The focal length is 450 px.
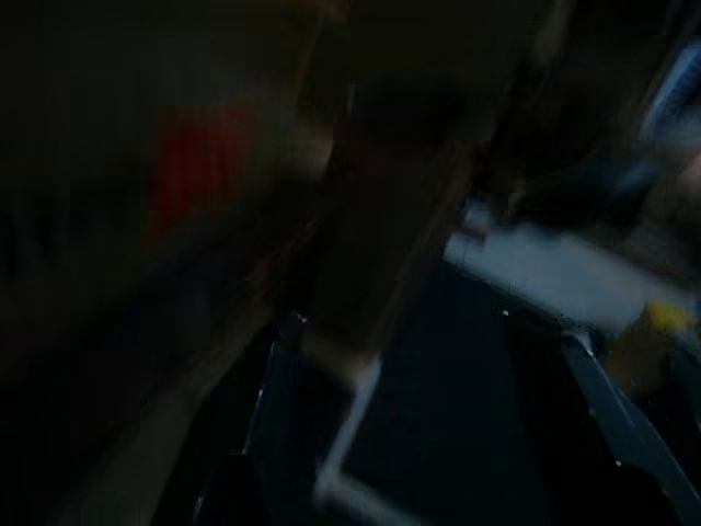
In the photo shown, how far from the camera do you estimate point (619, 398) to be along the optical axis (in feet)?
0.254

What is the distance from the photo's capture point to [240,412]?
7.4cm

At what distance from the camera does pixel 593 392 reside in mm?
73

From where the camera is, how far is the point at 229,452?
0.068 meters

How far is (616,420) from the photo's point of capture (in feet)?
0.228

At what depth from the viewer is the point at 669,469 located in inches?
2.74

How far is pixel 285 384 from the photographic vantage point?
0.085 meters

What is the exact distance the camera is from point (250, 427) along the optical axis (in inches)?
2.82
